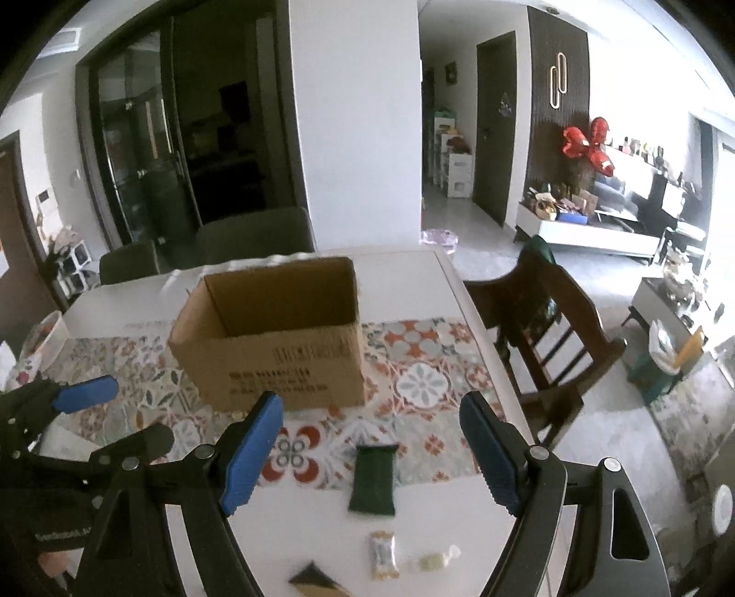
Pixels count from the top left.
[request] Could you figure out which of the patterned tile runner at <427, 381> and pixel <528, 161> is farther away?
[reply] pixel <528, 161>
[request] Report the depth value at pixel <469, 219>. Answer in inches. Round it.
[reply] 109 inches, roughly.
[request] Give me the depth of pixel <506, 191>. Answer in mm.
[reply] Pixel <506, 191> sits about 2406 millimetres away.
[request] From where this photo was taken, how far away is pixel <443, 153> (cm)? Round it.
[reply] That's 315 centimetres.
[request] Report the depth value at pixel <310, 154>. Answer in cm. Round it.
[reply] 119 centimetres.
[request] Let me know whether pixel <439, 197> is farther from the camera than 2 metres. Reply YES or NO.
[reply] YES.
